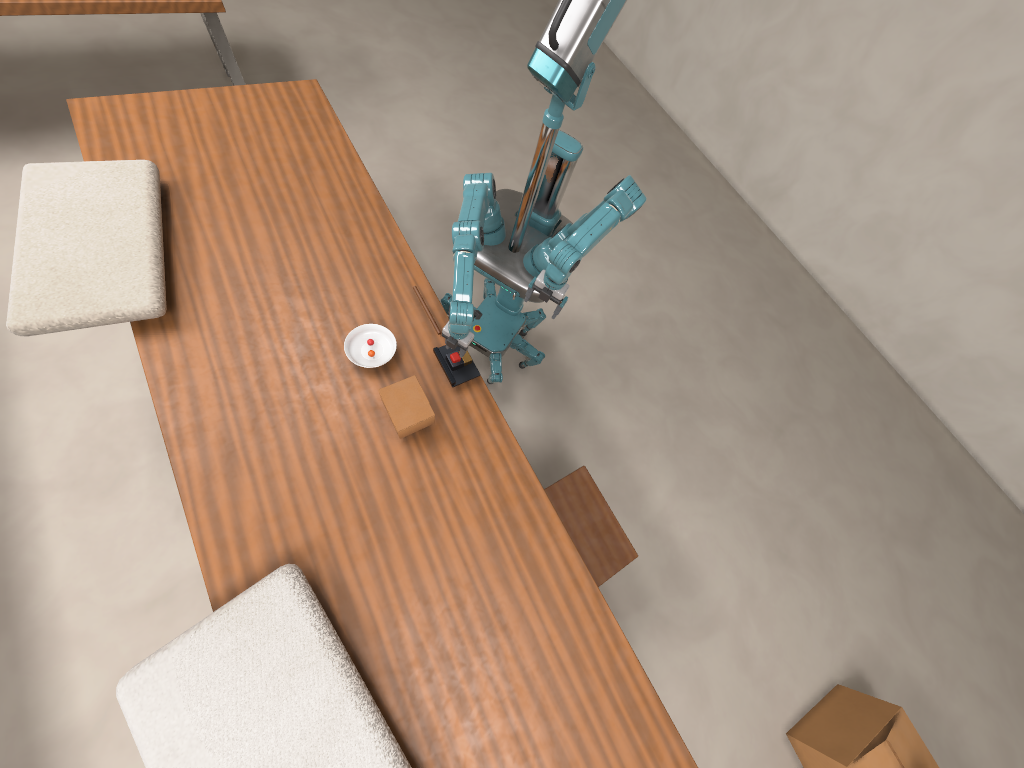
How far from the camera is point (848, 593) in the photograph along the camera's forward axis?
2.242 metres

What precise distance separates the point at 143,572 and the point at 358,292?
5.102 ft

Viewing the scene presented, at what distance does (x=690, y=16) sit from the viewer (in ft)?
11.162

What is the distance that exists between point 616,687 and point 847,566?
218.3 centimetres

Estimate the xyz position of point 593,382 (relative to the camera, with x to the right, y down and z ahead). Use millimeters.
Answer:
(547, -10, 2436)

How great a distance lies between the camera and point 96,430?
174.5cm

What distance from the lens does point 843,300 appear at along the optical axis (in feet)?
10.645

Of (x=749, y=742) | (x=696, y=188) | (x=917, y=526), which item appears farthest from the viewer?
(x=696, y=188)

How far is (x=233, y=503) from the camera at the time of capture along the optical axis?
1092 mm

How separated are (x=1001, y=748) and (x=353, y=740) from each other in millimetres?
3618

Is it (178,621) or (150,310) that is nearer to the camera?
(150,310)

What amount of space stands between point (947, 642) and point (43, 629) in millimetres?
4695

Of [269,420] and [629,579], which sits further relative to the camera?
[629,579]

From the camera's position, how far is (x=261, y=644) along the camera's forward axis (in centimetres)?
90.0

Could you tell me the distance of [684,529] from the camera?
2177mm

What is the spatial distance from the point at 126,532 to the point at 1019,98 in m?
5.304

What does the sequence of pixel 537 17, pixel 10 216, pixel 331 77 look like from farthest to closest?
pixel 537 17 → pixel 331 77 → pixel 10 216

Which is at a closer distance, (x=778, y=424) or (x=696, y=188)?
(x=778, y=424)

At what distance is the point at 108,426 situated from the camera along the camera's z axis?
69.37 inches

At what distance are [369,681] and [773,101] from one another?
469.8 cm

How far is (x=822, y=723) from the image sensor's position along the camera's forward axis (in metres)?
1.837

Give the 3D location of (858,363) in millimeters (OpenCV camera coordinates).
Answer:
(2917, -173, 3055)

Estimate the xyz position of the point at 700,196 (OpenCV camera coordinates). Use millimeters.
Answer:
(1809, -1799, 3483)
